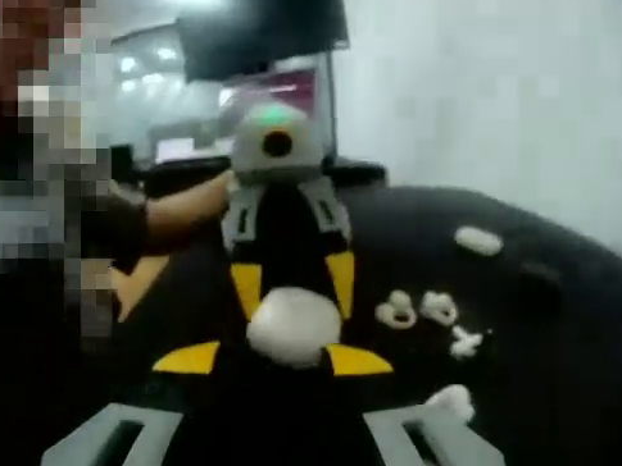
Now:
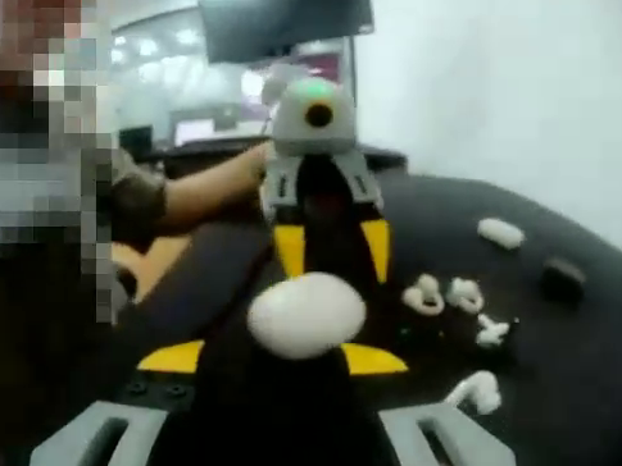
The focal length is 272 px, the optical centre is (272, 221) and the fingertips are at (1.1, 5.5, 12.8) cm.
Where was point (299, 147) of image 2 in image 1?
[260, 177]
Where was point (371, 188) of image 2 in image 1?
[338, 215]
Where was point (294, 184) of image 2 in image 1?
[254, 218]
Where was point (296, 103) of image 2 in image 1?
[254, 132]
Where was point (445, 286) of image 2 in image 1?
[418, 300]
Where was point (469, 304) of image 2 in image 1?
[443, 316]
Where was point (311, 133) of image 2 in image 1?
[271, 163]
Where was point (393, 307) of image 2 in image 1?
[365, 324]
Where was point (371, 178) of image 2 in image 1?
[338, 204]
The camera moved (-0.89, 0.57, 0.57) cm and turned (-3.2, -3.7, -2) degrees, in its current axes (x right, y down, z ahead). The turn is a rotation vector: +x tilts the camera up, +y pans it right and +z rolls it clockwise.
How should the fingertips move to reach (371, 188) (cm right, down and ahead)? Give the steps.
In image 1: (338, 215)
Lens distortion: too large to triangulate
Depth by eye ≈ 21.6 cm
Right of the camera ≈ 8.2 cm
Down from the camera ≈ -2.8 cm
Offset = (right, down, depth) - fingertips = (8.2, -2.8, 21.6) - (1.1, 5.5, 12.8) = (7.1, -8.3, 8.8) cm
Would the fingertips close on that exact spot? no
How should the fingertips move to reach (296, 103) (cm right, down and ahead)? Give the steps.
In image 1: (254, 132)
Lens distortion: too large to triangulate
Depth by eye ≈ 20.3 cm
Right of the camera ≈ 1.9 cm
Down from the camera ≈ -9.6 cm
Offset = (right, down, depth) - fingertips = (1.9, -9.6, 20.3) - (1.1, 5.5, 12.8) = (0.8, -15.1, 7.5) cm
Would the fingertips close on that exact spot? no
